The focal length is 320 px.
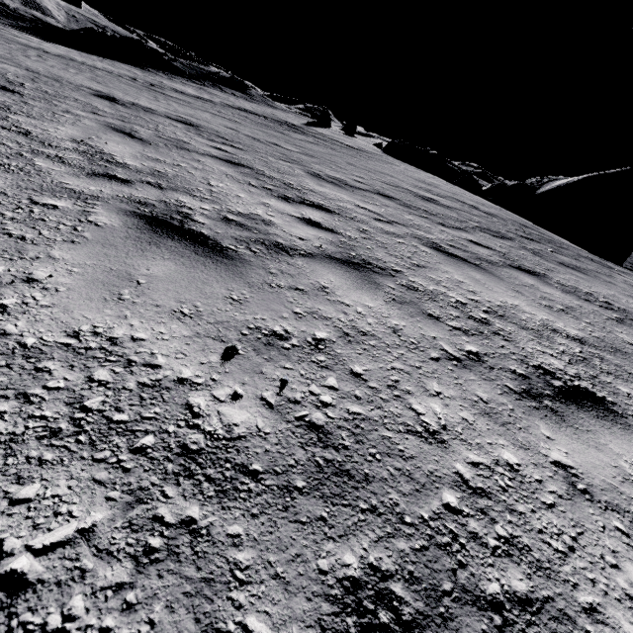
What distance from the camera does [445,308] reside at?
313 centimetres

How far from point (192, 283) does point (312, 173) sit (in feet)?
22.2

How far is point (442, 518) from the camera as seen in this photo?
126 cm

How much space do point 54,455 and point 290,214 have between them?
3.76 meters

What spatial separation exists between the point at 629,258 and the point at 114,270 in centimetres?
7306

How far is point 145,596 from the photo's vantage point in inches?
32.6

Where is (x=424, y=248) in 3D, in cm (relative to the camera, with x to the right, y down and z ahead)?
(168, -105, 492)

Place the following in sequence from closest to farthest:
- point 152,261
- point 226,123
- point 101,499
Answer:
1. point 101,499
2. point 152,261
3. point 226,123

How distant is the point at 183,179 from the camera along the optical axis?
13.5ft

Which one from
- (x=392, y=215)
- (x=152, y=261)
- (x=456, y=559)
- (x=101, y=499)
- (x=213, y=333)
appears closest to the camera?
(x=101, y=499)

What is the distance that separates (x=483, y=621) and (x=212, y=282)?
7.00 ft

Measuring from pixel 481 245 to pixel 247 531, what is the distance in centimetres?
689

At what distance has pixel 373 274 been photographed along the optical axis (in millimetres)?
3309

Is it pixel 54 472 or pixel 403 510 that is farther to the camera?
pixel 403 510

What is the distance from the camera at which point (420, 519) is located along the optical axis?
4.03ft

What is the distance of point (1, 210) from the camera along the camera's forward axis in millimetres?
2189

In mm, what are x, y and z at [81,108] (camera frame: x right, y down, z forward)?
(-4511, -3998, 6078)

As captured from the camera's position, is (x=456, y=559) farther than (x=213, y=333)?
No

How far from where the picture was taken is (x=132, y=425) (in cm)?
120

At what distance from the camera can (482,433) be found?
1751 mm

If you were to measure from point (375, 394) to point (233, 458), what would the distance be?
0.85 meters

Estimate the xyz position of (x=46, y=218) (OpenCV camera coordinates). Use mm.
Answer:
(-1944, -710, 2283)

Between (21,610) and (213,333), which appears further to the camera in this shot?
(213,333)
